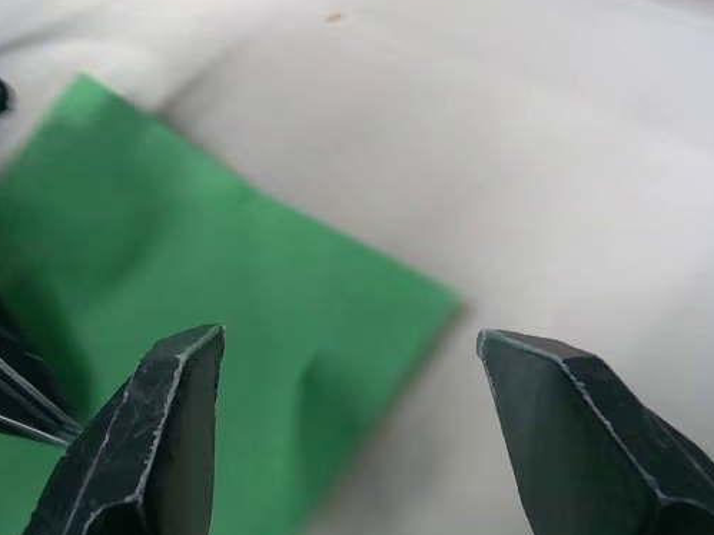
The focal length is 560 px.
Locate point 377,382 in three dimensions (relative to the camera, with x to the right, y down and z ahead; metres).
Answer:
(0.004, 0.026, 0.128)

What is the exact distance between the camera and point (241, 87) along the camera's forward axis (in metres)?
0.184

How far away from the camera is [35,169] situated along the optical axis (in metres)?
0.178

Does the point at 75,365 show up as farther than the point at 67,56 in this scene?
No

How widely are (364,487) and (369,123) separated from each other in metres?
0.103

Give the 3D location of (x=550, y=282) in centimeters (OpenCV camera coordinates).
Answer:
(4.6, 0.4, 13.8)

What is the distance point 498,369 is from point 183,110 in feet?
0.437

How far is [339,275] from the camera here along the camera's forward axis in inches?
5.67

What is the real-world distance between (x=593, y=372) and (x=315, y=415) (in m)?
0.068

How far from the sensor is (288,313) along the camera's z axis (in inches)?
5.53

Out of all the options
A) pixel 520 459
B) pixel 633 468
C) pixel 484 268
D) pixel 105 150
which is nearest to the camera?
pixel 633 468

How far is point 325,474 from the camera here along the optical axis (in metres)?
0.120

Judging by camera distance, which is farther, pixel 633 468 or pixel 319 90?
pixel 319 90

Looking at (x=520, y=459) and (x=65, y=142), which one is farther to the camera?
(x=65, y=142)

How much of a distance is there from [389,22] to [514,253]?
9.7cm

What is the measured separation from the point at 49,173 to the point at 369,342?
122mm

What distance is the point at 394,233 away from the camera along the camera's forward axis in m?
0.148

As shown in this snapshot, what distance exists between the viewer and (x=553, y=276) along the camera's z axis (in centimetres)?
13.8

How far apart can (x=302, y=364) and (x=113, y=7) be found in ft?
0.563

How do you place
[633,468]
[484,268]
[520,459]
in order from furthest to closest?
1. [484,268]
2. [520,459]
3. [633,468]

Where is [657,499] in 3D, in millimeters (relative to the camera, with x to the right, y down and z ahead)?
(32, 25, 61)

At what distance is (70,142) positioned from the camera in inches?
7.16

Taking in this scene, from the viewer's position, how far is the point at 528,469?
8.7 centimetres
